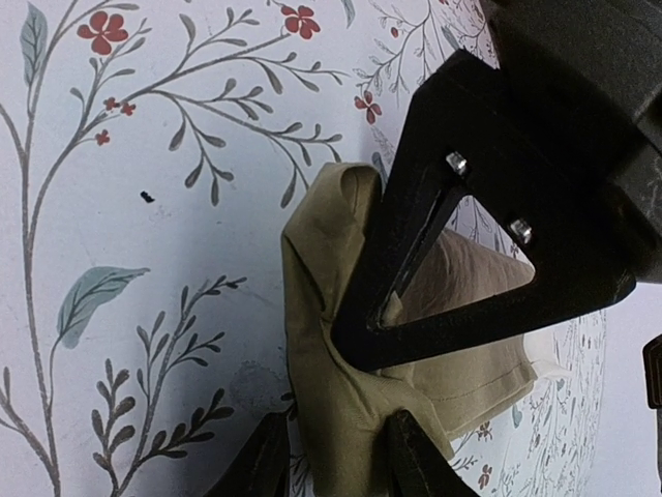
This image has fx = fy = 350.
the tan cloth at (456, 390) side relative to gripper (left/right) = right
end effector approach distance the tan cloth at (456, 390) (metres) = 0.031
